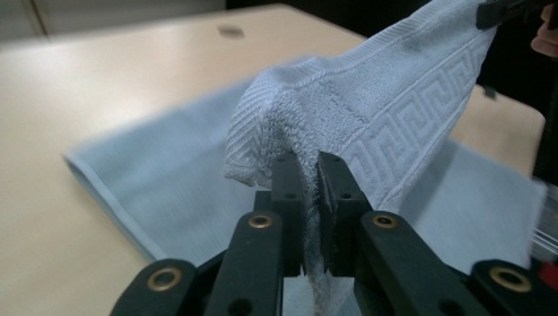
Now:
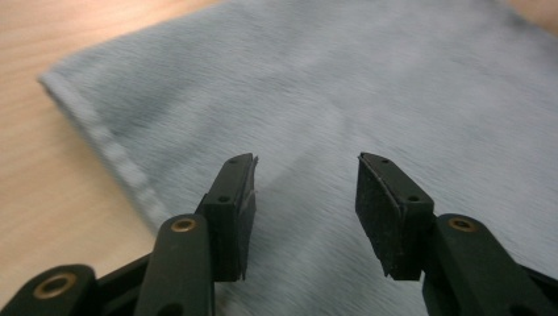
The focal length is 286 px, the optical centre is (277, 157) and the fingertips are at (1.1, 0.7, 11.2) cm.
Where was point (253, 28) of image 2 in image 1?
[190, 123]
